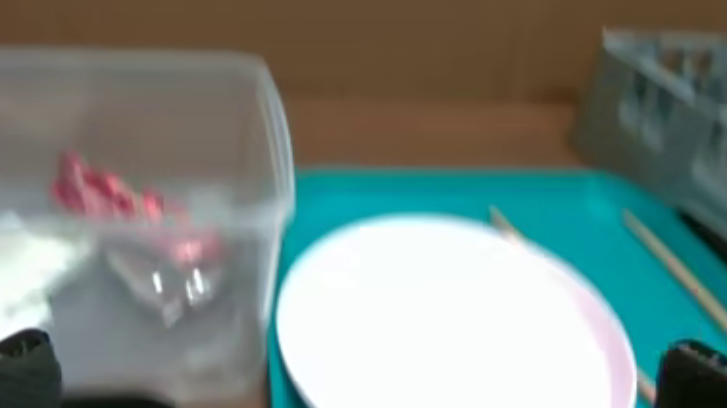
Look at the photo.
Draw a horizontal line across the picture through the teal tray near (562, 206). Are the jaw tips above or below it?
Below.

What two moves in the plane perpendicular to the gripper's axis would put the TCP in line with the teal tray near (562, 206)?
Right 15.5 centimetres, then down 18.5 centimetres.

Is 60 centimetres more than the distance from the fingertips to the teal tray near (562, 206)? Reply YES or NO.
YES.

